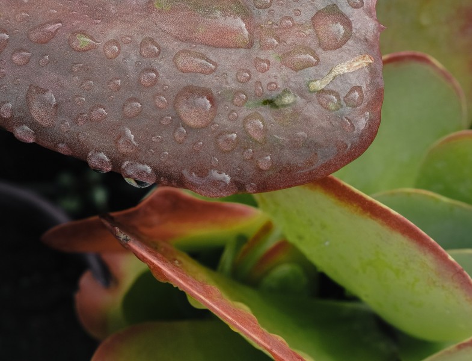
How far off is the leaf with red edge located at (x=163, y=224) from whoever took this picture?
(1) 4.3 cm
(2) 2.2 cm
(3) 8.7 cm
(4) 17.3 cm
4
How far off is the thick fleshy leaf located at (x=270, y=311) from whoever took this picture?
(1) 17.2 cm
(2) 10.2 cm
1
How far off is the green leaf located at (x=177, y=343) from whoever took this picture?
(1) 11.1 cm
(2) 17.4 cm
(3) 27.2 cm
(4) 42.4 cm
2
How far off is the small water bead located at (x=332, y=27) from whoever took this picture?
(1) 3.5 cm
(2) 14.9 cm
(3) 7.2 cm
2
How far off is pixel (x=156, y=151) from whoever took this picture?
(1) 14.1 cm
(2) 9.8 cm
1
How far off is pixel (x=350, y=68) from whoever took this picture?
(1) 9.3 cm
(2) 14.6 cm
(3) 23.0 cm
2
